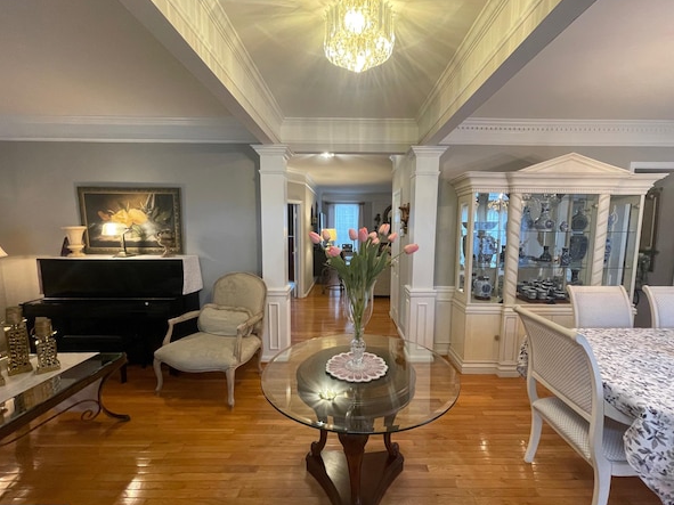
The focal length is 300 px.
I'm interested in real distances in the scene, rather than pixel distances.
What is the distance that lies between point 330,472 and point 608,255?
323 cm

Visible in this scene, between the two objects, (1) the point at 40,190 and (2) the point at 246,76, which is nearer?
(2) the point at 246,76

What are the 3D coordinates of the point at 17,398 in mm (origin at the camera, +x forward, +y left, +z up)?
(1632, 1683, -773)

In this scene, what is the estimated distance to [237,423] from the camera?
7.27 feet

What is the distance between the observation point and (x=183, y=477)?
1.74 metres

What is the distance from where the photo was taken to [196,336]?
2.72 m

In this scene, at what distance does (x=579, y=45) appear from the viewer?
1.71 meters

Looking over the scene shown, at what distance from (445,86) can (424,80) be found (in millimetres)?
161

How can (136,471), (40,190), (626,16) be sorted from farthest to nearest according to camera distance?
(40,190)
(136,471)
(626,16)

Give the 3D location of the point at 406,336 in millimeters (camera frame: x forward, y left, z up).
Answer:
(3133, -731, -886)

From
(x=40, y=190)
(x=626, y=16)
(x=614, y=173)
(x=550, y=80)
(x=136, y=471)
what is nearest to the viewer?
(x=626, y=16)

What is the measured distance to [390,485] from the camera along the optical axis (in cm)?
162

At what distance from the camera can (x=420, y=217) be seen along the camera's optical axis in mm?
2986

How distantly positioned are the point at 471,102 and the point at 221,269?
273 centimetres

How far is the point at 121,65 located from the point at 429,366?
2772 mm

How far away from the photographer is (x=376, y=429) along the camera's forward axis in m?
1.20

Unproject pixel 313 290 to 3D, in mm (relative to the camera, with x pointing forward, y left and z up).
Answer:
(6715, 521, -841)

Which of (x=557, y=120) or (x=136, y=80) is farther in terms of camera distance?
(x=557, y=120)

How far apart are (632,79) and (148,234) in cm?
428

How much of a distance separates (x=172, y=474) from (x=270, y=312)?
1.55 metres

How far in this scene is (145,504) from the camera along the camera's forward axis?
5.15 ft

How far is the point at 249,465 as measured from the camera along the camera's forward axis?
1811mm

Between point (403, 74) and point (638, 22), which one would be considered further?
point (403, 74)
